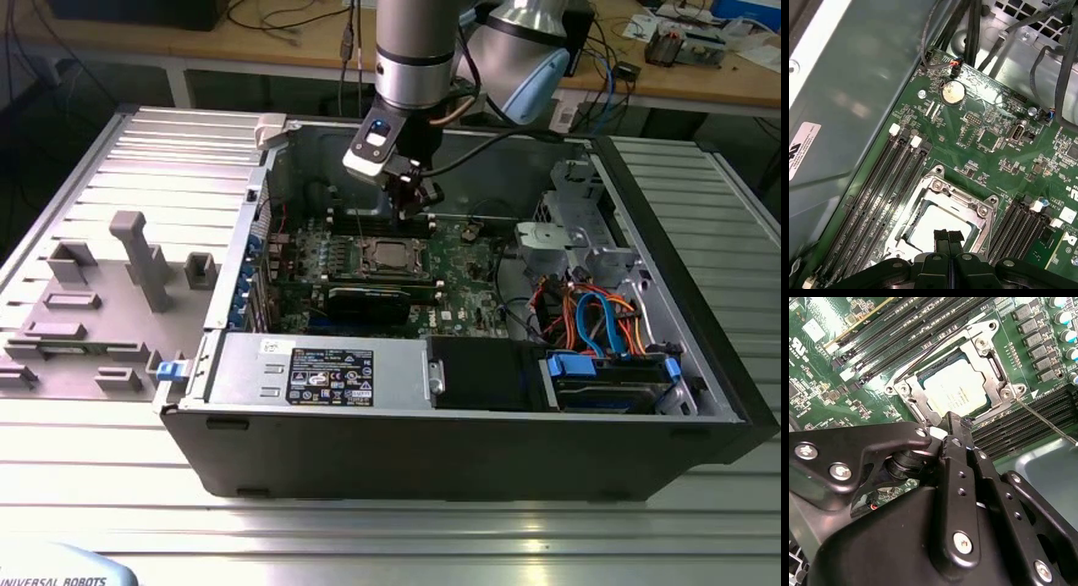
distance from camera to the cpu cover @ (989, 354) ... 181 millimeters
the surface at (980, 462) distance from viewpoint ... 118 millimeters
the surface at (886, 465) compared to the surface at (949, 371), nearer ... The surface at (886, 465)
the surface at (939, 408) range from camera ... 199 millimeters
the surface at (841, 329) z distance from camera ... 177 millimeters
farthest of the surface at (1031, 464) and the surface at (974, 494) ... The surface at (1031, 464)
